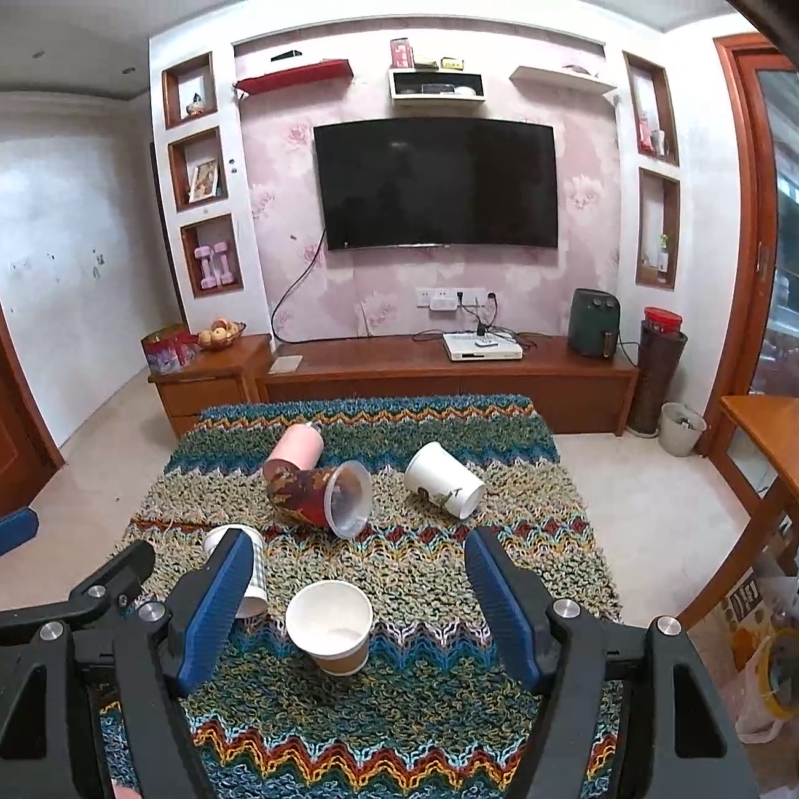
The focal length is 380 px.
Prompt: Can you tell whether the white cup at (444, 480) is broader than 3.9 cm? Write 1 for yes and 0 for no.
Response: 1

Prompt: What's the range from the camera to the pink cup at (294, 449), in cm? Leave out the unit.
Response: 51.1

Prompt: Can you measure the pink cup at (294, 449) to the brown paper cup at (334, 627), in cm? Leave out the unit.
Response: 27.5

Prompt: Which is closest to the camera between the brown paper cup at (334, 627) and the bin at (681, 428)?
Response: brown paper cup

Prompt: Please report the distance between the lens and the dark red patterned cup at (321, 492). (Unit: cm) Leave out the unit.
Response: 40.9

